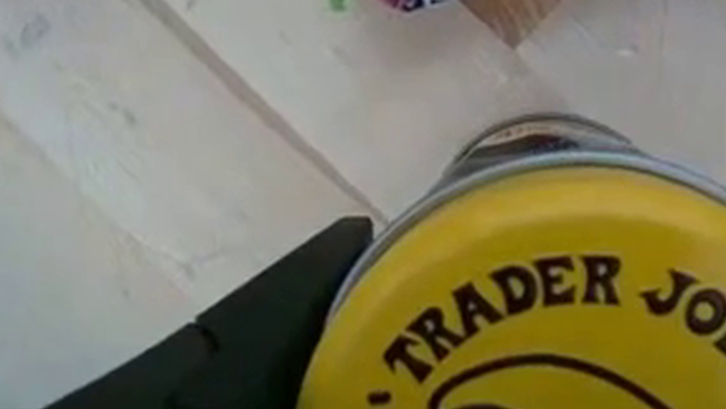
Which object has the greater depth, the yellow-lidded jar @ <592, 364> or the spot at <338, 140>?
Probably the spot at <338, 140>.

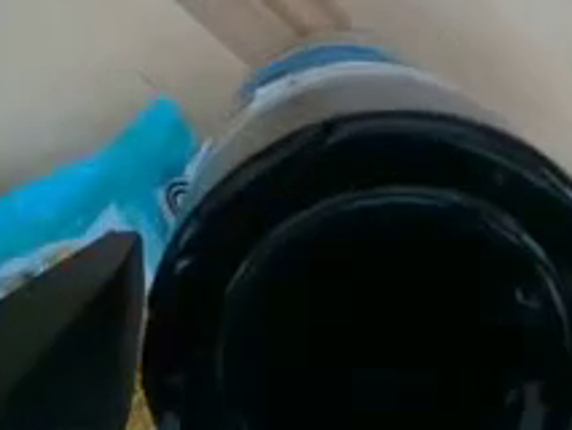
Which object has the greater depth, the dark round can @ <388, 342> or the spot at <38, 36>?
Probably the spot at <38, 36>.

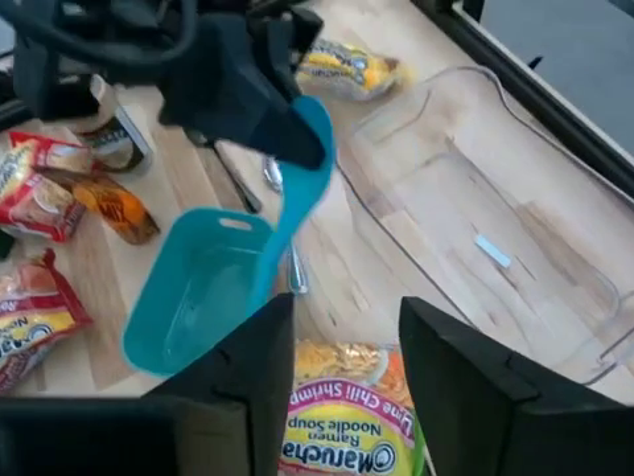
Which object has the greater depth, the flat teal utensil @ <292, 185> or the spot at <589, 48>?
Probably the spot at <589, 48>.

